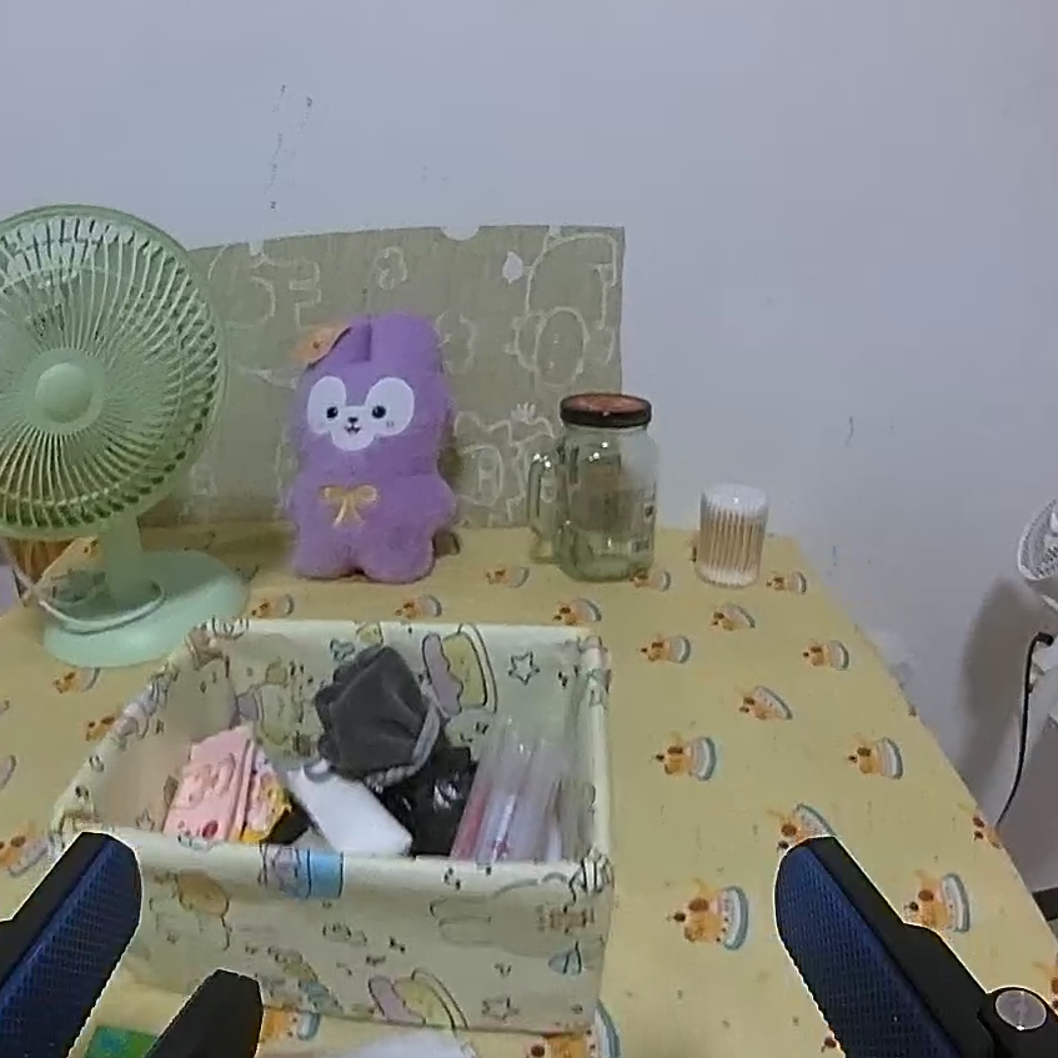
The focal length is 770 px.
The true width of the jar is ten centimetres.
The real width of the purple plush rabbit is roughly twelve centimetres.
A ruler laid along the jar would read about fifteen centimetres.
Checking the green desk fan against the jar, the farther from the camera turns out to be the jar.
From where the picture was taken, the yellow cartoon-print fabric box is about twenty-four centimetres away.
